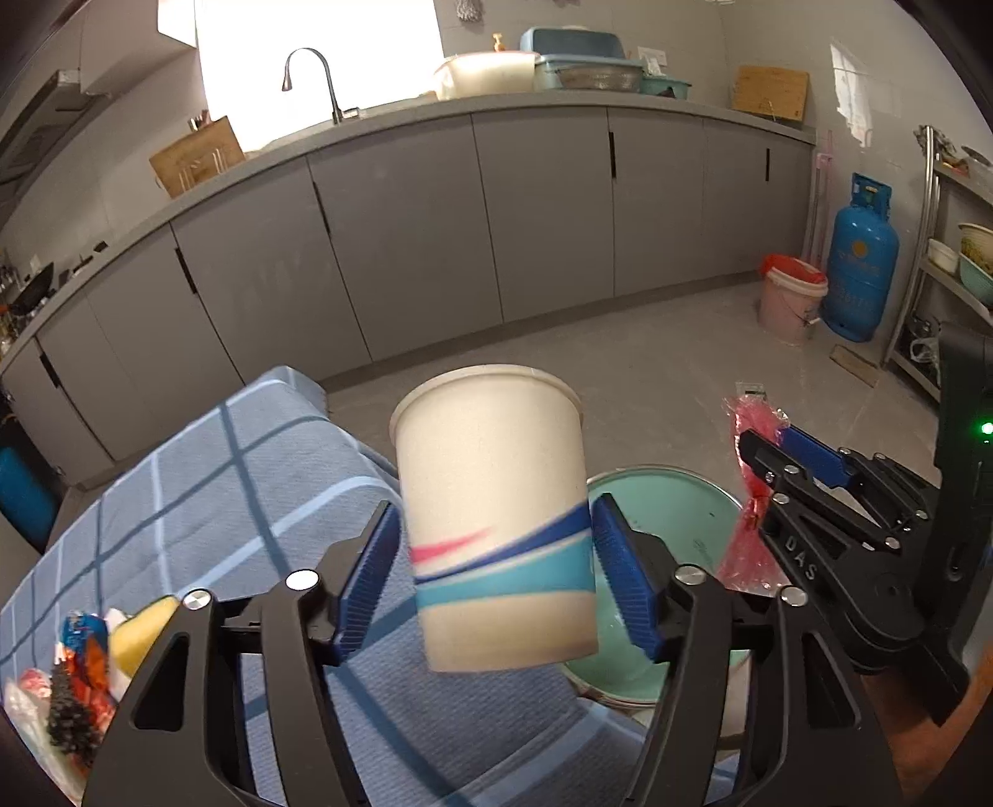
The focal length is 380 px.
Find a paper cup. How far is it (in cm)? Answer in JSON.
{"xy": [488, 441], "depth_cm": 10.4}
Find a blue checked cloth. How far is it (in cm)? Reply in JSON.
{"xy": [246, 497], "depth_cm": 24.7}
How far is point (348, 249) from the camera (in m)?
0.901
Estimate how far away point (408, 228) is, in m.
0.918
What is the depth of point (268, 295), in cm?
89.8
